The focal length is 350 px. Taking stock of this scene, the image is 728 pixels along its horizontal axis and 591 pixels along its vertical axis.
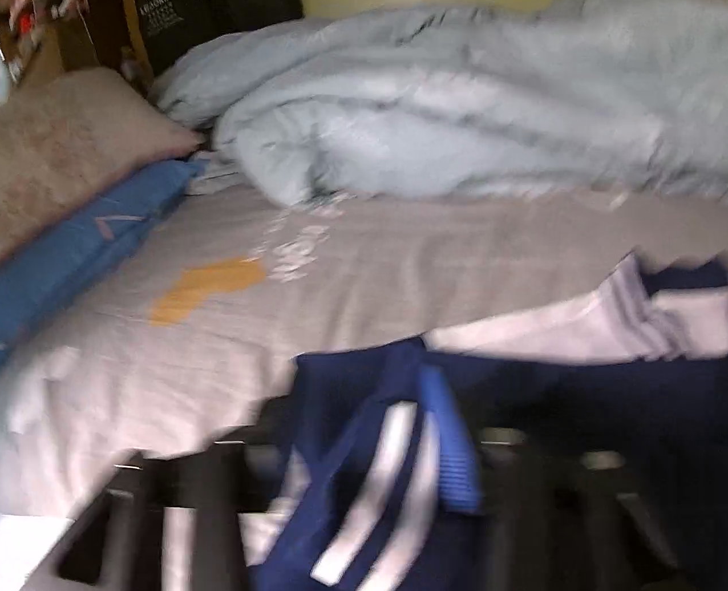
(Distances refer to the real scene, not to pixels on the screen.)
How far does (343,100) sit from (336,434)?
14.70 inches

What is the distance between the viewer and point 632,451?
13.0 centimetres

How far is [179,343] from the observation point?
27.7 centimetres

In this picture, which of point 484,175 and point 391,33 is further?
point 391,33

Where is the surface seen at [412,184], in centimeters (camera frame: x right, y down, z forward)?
(5.6, -12.9, 39.2)

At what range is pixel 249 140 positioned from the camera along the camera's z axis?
430 mm

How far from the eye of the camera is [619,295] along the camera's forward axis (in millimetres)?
215

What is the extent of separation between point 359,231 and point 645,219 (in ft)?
1.05

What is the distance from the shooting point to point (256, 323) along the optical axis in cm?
28.4

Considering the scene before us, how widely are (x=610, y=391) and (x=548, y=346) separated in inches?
2.17

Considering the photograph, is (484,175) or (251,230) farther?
(251,230)

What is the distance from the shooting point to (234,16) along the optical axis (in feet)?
1.97

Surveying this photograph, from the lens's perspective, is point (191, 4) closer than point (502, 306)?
No

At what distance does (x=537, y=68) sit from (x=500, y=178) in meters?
0.19

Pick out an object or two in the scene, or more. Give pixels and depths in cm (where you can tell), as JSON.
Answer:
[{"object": "crumpled pale blue duvet", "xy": [452, 98], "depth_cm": 33.2}, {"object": "blue pillow", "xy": [47, 263]}, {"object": "bed", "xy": [367, 263], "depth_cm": 32.8}, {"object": "navy jacket", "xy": [595, 412], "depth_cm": 15.6}, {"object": "grey pillow", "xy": [36, 161]}]

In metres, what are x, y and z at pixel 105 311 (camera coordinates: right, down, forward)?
(-0.321, 0.024, 0.350)

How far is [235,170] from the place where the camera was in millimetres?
604

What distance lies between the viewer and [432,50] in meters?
0.39
